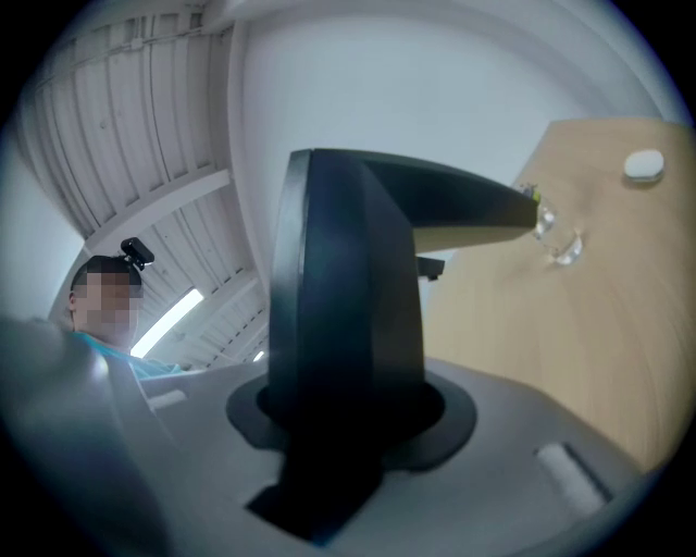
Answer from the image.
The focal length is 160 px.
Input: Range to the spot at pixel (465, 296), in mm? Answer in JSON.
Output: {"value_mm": 481}
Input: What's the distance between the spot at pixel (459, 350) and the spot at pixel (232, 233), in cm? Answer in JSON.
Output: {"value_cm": 231.1}
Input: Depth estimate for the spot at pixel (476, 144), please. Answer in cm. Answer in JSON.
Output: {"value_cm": 42.7}
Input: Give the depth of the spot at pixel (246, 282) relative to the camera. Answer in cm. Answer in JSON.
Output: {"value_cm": 211.1}
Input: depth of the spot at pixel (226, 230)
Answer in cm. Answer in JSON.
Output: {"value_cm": 163.2}
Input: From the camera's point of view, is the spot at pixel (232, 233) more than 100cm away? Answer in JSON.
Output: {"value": true}
